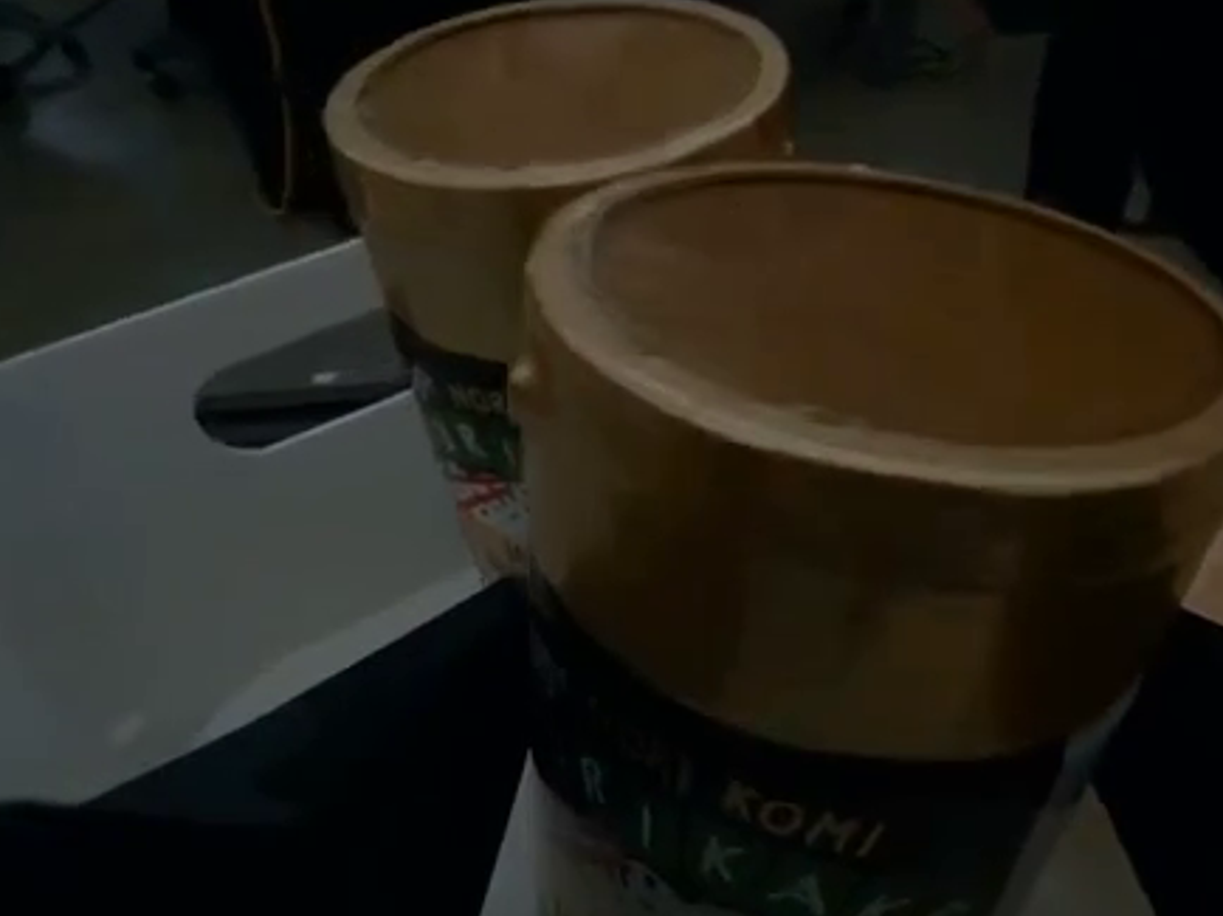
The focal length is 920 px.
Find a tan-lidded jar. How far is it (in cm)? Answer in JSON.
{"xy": [838, 497], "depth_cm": 5.5}
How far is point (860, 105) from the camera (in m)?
2.303
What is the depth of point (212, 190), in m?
2.177
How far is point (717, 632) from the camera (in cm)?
6.5
